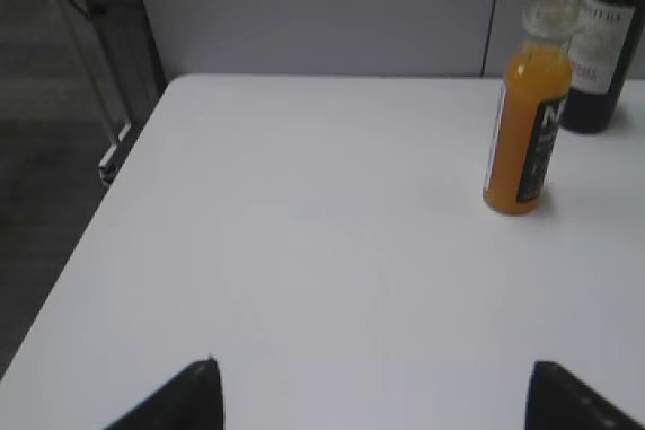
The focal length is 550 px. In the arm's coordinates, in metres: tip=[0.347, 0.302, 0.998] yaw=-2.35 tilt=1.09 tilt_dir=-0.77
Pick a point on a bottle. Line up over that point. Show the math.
Bottle: pixel (537, 76)
Spot straight below the gripper: below the image
Offset right in the image ≈ 0.116 m
Offset up in the image ≈ 0.301 m
Image right, in the arm's axes = (cos(yaw), sin(yaw)) = (cos(-2.35), sin(-2.35)) = (-0.703, -0.711)
Image up, in the arm's axes = (-sin(yaw), cos(yaw)) = (0.711, -0.703)
Move = offset right × image right + offset up × image up = 0.116 × (-0.703, -0.711) + 0.301 × (0.711, -0.703) = (0.132, -0.294) m
Target = tip + move = (0.347, 0.302) + (0.132, -0.294) = (0.479, 0.008) m
Length of the move = √(0.132² + (-0.294)²) = 0.322 m
Already lined up (within 0.02 m)? 0.322 ≥ 0.02, so no
